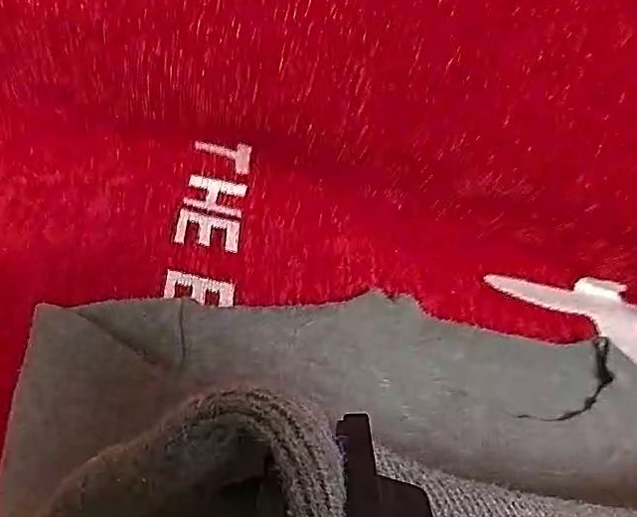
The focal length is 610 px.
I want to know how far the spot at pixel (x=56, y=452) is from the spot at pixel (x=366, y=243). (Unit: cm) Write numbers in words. twenty-one centimetres
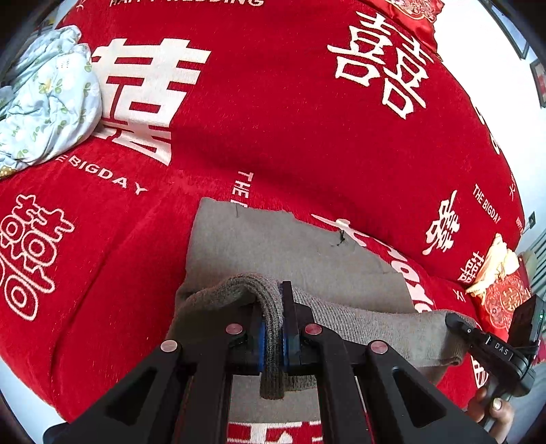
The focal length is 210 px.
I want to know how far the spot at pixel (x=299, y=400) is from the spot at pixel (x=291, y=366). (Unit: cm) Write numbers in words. eighteen centimetres
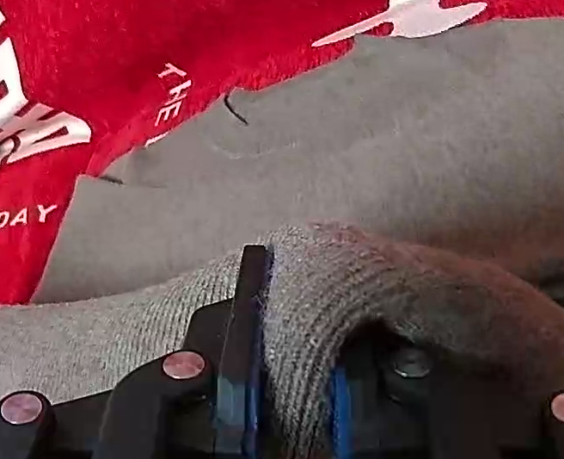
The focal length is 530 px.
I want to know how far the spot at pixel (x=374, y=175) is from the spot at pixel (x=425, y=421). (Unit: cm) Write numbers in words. twenty-three centimetres
